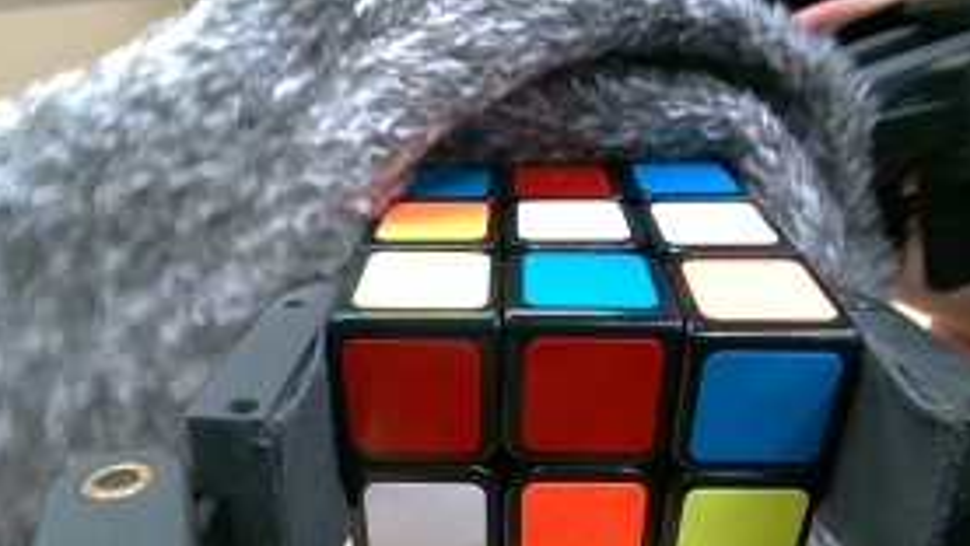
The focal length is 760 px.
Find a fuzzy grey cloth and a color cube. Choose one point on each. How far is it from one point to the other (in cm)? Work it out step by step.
Fuzzy grey cloth: pixel (264, 159), depth: about 12.1 cm
Color cube: pixel (593, 337), depth: about 7.9 cm
Gap across the image: about 5.5 cm
Depth gap = 12.1 - 7.9 = 4.2 cm
Straight-line distance = sqrt(gap across the image^2 + depth gap^2) = sqrt(5.5^2 + 4.2^2) = 6.9 cm
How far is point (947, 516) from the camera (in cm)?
6.6
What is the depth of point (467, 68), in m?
0.117
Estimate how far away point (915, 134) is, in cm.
13.8
